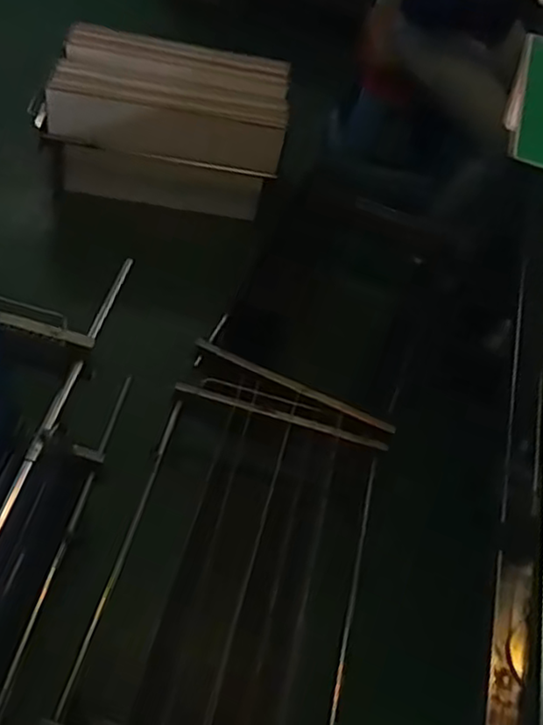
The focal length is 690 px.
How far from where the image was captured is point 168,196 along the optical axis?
6.060 ft

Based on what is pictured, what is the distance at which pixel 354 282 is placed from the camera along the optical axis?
59.07 inches

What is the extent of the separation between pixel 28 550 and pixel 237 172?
1.098 m

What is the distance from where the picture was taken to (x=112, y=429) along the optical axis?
4.266 feet

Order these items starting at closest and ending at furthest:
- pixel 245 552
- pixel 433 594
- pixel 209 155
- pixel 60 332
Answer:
1. pixel 60 332
2. pixel 245 552
3. pixel 433 594
4. pixel 209 155

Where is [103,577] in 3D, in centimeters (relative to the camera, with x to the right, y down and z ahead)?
(-27.7, 34.8, 116.7)

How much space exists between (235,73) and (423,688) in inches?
61.18

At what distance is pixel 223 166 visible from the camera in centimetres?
181.0

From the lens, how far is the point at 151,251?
4.633 ft

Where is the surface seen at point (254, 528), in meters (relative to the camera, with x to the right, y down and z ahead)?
(-0.028, 0.258, 1.123)

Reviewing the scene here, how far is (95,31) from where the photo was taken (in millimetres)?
1814

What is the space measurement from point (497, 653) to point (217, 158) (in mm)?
1409

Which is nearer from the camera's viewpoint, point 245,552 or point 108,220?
point 245,552

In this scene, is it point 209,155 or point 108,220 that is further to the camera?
point 209,155

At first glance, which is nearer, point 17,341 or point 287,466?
point 17,341

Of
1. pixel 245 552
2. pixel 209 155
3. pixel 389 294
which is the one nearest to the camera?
pixel 245 552

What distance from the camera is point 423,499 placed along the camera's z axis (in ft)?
4.507

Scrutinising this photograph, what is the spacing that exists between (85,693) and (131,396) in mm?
560

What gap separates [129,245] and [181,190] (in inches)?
19.12

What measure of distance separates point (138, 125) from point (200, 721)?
4.513 feet

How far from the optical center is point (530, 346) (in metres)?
0.928

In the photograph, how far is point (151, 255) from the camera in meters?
1.412

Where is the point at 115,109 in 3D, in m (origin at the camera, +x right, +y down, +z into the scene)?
(-0.410, -0.664, 1.736)
